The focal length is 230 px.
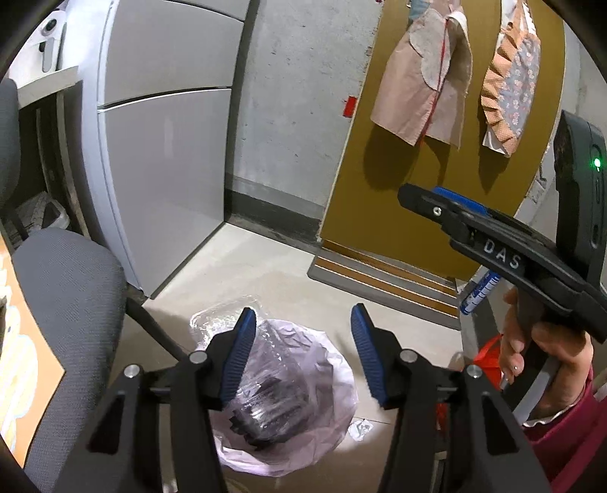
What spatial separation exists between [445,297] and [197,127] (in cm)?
119.6

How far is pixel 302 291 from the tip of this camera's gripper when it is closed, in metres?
0.713

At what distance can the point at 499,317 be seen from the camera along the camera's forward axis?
2.307 ft

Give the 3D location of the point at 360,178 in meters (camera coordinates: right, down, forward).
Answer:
(0.191, -0.254, 0.727)

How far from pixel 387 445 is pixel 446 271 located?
0.753 metres

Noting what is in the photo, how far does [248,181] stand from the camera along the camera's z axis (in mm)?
948

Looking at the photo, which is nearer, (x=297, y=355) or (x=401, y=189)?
(x=401, y=189)

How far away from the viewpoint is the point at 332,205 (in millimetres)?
820

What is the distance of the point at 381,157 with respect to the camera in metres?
0.663

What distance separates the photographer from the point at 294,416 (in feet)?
1.206

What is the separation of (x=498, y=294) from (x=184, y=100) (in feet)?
4.430

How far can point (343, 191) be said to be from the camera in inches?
30.39

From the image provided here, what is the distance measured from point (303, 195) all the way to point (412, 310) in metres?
0.641

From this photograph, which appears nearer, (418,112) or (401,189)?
(401,189)

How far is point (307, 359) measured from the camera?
41.5 cm

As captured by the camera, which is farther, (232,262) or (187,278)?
(232,262)

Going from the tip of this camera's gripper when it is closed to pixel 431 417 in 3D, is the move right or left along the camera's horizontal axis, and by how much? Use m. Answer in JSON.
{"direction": "right", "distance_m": 0.034}

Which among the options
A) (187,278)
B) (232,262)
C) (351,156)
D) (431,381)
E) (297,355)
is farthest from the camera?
(232,262)

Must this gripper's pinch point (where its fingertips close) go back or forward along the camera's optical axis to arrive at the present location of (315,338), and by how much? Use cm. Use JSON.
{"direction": "forward", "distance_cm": 26.8}

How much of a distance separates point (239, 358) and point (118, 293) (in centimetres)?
18.9

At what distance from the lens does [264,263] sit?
902mm

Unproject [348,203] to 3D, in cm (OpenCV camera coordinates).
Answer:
(15.9, -18.6, 79.9)

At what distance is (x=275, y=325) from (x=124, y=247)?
1.551ft

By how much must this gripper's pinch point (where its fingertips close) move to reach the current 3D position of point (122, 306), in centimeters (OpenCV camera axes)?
(-18.0, 1.6, 4.9)

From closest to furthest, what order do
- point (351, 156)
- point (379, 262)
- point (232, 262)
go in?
point (351, 156) → point (232, 262) → point (379, 262)

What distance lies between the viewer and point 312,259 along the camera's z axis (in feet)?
3.194

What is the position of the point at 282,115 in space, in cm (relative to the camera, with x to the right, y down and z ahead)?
(-7.6, -51.2, 74.2)
